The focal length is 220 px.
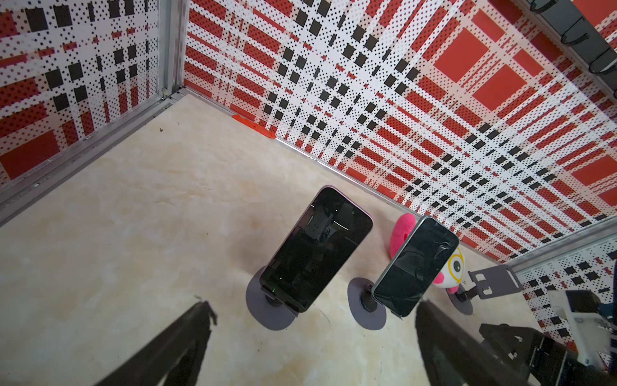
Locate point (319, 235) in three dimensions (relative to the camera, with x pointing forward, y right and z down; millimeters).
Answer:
(248, 8, 48)

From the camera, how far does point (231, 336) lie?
0.270 metres

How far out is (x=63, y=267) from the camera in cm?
23.5

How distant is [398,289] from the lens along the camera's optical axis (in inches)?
13.25

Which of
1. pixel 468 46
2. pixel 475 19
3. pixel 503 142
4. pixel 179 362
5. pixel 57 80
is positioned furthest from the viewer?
pixel 503 142

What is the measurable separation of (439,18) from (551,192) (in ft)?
1.858

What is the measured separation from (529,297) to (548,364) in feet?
2.062

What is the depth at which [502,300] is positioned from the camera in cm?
62.0

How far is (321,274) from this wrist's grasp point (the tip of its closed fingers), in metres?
0.170

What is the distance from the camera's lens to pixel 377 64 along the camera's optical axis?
463 mm

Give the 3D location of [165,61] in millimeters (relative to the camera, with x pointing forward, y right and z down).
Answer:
(467, -317, -259)

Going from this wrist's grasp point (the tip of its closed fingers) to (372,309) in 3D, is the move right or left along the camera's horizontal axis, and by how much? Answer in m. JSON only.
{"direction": "right", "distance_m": 0.107}

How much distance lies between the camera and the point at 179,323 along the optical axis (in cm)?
7.9

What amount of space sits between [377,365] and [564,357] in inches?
9.20

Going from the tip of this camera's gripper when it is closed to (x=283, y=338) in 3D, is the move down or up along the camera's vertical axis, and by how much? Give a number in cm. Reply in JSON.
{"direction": "down", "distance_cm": 13.8}

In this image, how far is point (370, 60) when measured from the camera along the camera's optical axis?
18.10 inches

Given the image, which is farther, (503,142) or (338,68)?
(503,142)

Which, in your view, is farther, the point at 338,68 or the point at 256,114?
the point at 256,114

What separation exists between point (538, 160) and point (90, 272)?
894 millimetres

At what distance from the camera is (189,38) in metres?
0.465

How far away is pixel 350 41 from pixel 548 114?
0.463 meters

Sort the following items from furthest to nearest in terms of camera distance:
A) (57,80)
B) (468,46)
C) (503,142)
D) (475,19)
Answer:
(503,142) → (468,46) → (475,19) → (57,80)

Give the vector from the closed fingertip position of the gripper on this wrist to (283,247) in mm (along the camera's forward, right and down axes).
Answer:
(160, -33, 11)

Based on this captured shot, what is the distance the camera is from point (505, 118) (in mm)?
499

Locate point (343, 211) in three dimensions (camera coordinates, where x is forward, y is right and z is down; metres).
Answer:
(0.240, 0.034, 0.021)

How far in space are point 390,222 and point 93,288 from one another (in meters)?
0.563

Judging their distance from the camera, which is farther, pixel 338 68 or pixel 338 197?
pixel 338 68
